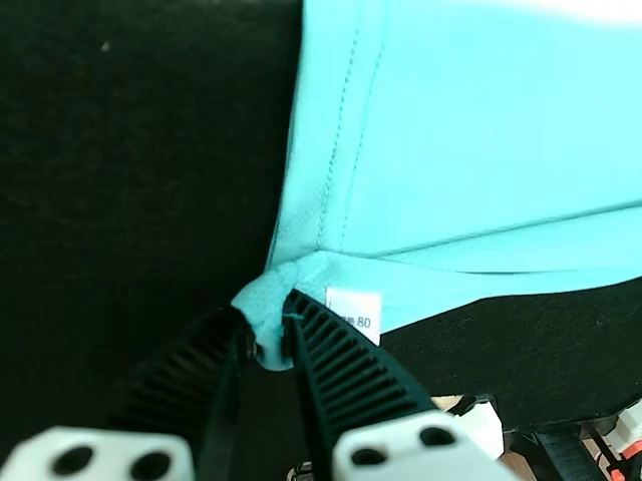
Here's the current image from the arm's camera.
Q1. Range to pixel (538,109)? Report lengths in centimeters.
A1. 13.4 centimeters.

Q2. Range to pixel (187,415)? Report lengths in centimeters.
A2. 8.6 centimeters.

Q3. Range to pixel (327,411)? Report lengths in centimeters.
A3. 8.8 centimeters.

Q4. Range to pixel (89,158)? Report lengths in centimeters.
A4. 12.5 centimeters.

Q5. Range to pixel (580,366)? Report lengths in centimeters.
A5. 25.2 centimeters.

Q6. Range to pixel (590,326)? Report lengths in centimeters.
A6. 22.8 centimeters.

